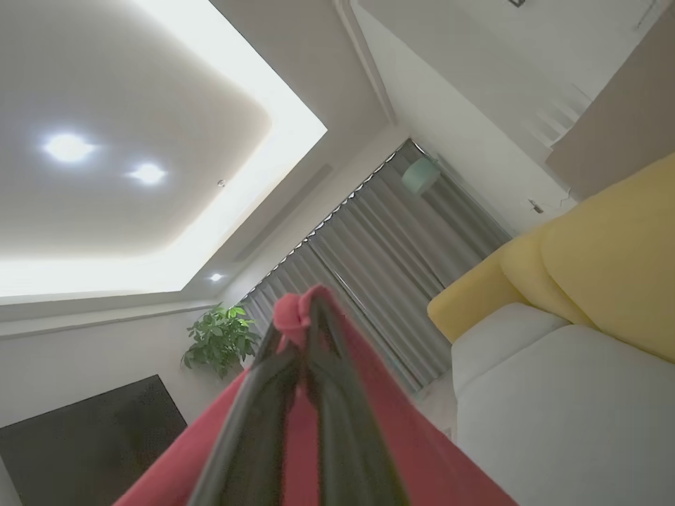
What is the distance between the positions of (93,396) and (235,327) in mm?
1373

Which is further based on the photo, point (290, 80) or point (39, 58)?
point (290, 80)

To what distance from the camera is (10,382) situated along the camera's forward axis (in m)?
1.925

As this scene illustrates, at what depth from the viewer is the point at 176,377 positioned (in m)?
2.934

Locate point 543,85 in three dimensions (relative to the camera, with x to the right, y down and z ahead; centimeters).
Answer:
(86.4, -70.4, 158.8)

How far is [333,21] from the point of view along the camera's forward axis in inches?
87.64

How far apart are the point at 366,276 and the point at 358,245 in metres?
0.340

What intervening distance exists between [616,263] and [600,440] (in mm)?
345

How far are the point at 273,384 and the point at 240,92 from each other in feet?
8.238

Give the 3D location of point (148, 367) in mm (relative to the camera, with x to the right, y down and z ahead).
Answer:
(-1649, 993, 2797)

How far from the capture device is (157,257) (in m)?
3.023

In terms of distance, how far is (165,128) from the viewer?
82.84 inches

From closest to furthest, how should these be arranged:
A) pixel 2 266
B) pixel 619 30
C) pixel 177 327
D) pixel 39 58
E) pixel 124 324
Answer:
1. pixel 619 30
2. pixel 39 58
3. pixel 2 266
4. pixel 124 324
5. pixel 177 327

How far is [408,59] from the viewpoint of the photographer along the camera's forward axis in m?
1.936

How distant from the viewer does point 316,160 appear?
3.403m

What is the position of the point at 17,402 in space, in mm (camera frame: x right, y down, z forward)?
(-2010, 933, 1870)

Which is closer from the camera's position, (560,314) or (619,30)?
(619,30)

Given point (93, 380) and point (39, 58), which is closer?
point (39, 58)

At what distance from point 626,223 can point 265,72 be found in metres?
2.151

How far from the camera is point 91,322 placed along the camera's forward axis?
2656 mm

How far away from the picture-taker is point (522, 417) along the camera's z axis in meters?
0.906

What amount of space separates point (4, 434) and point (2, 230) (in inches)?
46.95

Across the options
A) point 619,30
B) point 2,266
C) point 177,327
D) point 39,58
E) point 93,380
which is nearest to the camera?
point 619,30
